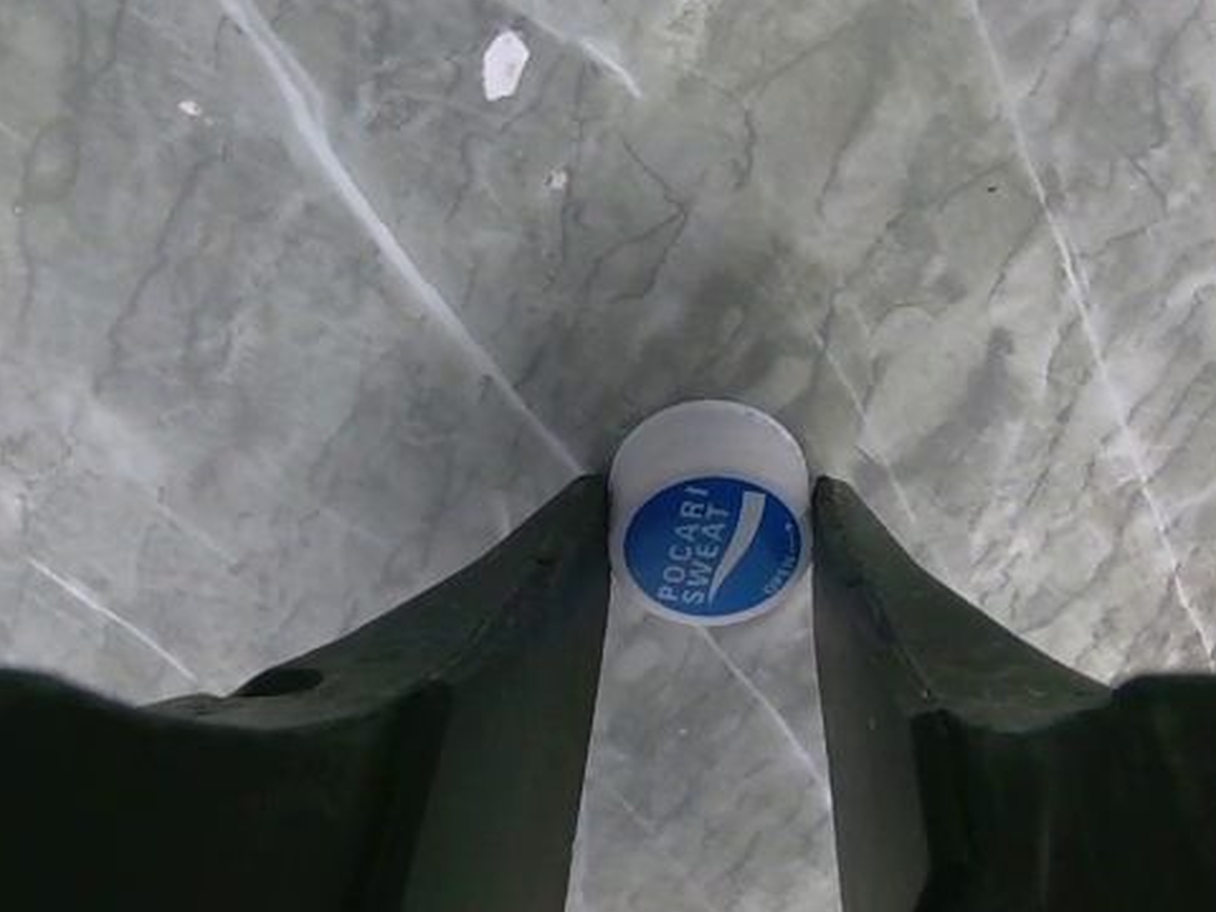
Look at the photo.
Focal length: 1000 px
The segment joining the blue cap at x=715, y=543 and the blue-topped white cap at x=710, y=475 has a length of 0.011 m.
From the viewpoint of this photo, the blue-topped white cap at x=710, y=475 is 0.131 m away.
A gripper closing on the blue cap at x=715, y=543 needs an opening of about 0.024 m.
The blue cap at x=715, y=543 is at a depth of 0.136 m.
